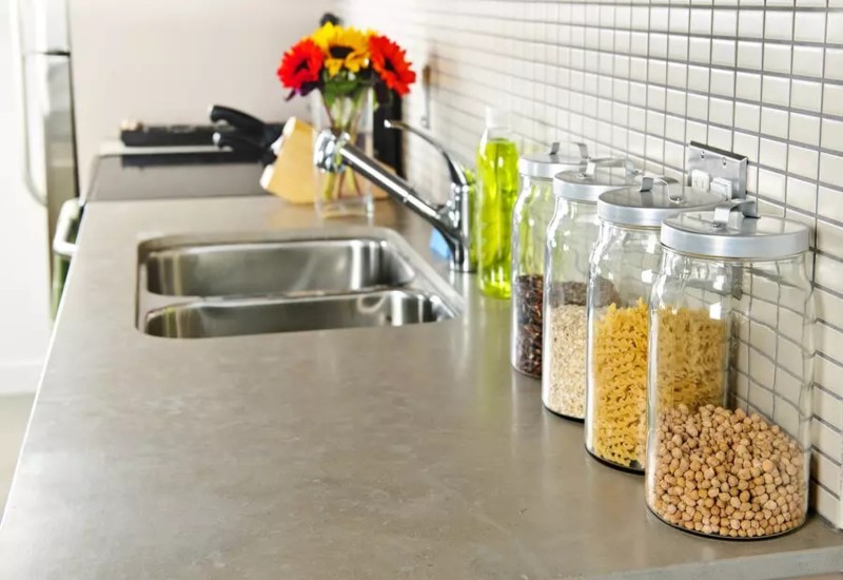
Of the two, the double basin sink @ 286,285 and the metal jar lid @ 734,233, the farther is the double basin sink.
